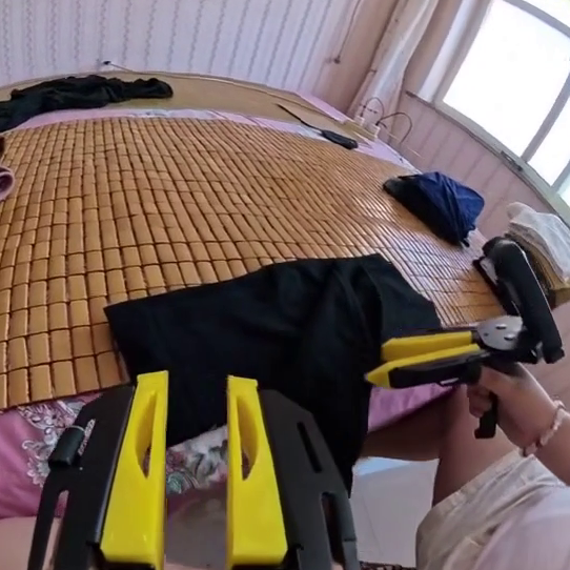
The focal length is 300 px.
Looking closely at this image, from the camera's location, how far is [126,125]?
2.521 feet

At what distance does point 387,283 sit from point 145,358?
453 mm

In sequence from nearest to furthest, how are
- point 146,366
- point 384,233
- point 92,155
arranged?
point 146,366
point 92,155
point 384,233

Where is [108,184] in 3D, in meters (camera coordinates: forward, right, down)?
(0.515, -0.327, -0.221)

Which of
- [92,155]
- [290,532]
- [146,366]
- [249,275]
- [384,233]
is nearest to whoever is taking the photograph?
[290,532]

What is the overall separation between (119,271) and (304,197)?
0.512 metres

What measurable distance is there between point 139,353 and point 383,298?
1.336 ft

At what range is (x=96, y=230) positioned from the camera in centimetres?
41.0

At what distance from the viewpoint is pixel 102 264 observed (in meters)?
0.366

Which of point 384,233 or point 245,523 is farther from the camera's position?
point 384,233

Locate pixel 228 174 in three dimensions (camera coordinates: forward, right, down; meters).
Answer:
(0.699, -0.121, -0.270)

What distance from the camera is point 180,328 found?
1.093 ft

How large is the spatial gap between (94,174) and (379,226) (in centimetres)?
69.4

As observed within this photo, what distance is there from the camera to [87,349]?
0.276m

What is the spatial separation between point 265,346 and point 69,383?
0.235 metres

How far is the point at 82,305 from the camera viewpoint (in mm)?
311

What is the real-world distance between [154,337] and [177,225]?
23.7cm

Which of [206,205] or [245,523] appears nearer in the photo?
[245,523]

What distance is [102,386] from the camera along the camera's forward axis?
25.6cm

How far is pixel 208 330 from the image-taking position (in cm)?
34.7

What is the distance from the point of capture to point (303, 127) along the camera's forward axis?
1325 millimetres

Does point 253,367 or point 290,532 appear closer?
point 290,532

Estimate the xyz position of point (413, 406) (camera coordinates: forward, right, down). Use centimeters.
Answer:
(47.8, 23.7, 19.4)
